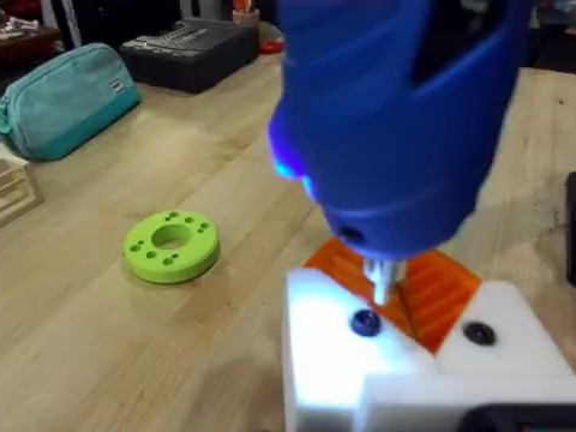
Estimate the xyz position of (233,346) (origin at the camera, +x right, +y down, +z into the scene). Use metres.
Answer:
(-0.043, 0.102, 0.340)

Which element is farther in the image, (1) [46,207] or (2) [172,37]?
(2) [172,37]

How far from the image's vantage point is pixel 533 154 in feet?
1.936

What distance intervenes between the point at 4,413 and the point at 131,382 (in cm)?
8.6

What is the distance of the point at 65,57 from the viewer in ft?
1.944

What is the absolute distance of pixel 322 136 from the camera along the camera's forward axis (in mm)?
106

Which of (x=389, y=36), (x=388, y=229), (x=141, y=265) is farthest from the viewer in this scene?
(x=141, y=265)

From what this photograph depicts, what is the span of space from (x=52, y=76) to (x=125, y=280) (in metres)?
0.332

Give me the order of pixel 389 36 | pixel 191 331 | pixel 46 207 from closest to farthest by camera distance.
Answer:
pixel 389 36 < pixel 191 331 < pixel 46 207

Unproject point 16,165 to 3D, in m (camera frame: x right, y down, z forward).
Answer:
(-0.290, -0.055, 0.454)

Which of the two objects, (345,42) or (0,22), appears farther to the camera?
(0,22)

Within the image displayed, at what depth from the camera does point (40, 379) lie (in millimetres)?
312

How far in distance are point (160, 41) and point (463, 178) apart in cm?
76.8

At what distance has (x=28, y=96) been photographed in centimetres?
52.7

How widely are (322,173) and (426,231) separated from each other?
3.4 cm

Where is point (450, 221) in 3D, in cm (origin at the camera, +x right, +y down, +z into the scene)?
(4.5, 0.2, 12.3)

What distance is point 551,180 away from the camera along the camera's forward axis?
541mm

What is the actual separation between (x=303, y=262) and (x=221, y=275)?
0.255ft

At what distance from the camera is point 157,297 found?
1.239 feet

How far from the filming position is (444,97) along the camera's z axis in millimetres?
97

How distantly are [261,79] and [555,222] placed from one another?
0.523m

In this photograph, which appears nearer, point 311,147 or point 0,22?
point 311,147

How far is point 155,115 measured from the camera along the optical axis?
0.669 m
